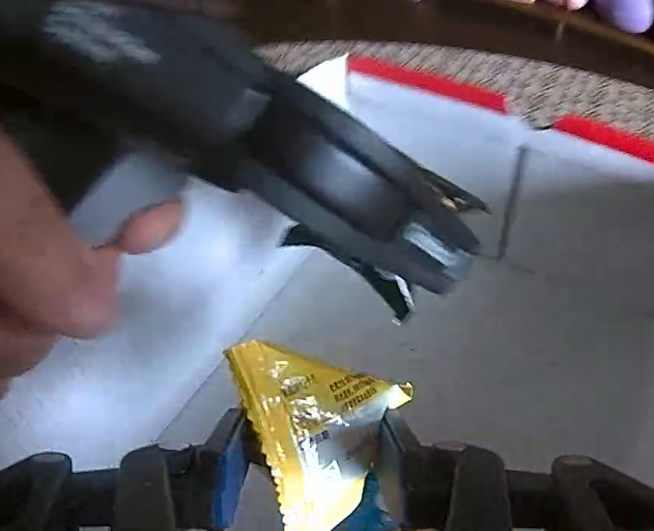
For this image, determine the depth of the spot at pixel (385, 120).
=> Roughly 306 mm.
The spot at pixel (584, 335) or the spot at pixel (407, 6), farther from camera?
=> The more distant is the spot at pixel (407, 6).
What's the z-distance of the spot at pixel (67, 86) from the camera?
=> 77 mm, roughly.
Estimate the real-world distance between the spot at pixel (653, 347) and the spot at pixel (440, 122).
=> About 166 mm, straight-line.
What's the camera's distance to the spot at pixel (653, 347)?
=> It's about 270 mm away.
please estimate depth for the spot at pixel (377, 299)
=> Approximately 310 mm.
Give the depth of the spot at pixel (440, 122) relative to the camera.
=> Roughly 286 mm.
